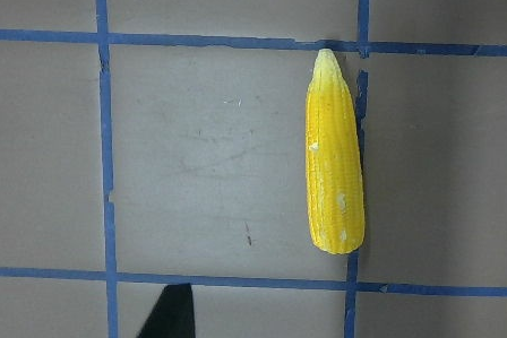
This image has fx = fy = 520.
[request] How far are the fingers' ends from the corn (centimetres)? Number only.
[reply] 29.1
